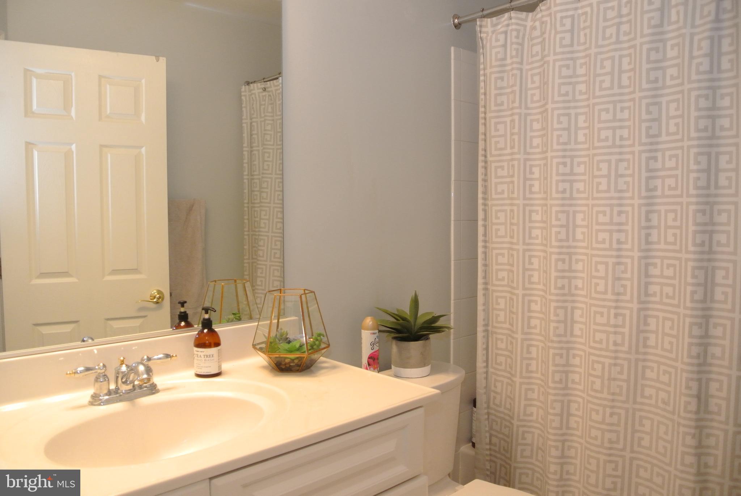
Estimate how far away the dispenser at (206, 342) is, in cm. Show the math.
Edges: (206, 306), (207, 377)
True span ≈ 17.8 cm
Apparent span = sqrt((207 - 206)^2 + (377 - 306)^2) = 71 px
Focal length ≈ 560 px
Distance = focal length * true span / apparent span = 560 * 17.8 / 71 = 140.4 cm
